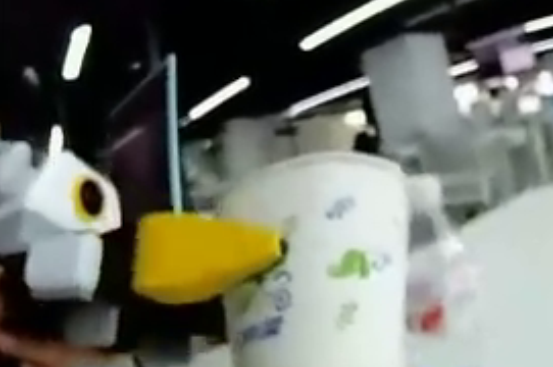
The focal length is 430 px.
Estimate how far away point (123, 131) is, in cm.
69.3
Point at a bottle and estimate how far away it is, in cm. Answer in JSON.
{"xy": [441, 272], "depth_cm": 29.6}
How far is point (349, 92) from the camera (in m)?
5.543
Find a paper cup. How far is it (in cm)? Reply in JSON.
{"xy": [315, 327], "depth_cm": 11.8}
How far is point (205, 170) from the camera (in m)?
5.876
